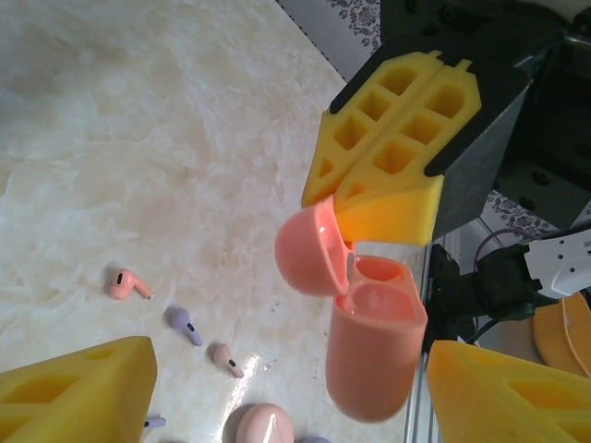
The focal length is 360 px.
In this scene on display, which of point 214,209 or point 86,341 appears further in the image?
point 214,209

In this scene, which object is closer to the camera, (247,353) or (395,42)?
(395,42)

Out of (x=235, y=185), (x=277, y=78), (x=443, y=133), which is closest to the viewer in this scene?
(x=443, y=133)

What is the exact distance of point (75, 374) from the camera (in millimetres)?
70

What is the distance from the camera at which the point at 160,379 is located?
26.1 centimetres

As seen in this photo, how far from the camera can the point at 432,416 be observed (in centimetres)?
43.8

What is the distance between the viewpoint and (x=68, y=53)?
307 millimetres

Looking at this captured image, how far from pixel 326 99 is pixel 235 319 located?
38.2cm

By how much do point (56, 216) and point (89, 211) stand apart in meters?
0.022

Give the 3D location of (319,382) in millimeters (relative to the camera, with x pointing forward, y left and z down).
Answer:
(353, -30, 154)

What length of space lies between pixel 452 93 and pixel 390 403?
0.090 metres

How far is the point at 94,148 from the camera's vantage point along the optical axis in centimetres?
29.2

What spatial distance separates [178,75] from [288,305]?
266 millimetres

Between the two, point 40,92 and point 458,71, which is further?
point 40,92

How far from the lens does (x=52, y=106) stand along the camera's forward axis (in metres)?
0.282

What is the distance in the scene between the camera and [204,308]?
0.304 metres

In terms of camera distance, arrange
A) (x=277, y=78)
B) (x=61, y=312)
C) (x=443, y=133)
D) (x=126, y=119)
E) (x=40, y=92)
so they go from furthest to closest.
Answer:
1. (x=277, y=78)
2. (x=126, y=119)
3. (x=40, y=92)
4. (x=61, y=312)
5. (x=443, y=133)

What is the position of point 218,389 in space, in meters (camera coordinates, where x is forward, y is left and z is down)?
(0.286, 0.056, 0.131)

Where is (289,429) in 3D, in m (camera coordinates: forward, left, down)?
(0.297, 0.000, 0.169)

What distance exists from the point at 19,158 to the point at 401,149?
267 millimetres

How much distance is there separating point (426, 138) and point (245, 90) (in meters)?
0.368

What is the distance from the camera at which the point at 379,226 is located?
118mm

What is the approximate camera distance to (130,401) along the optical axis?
8.1cm
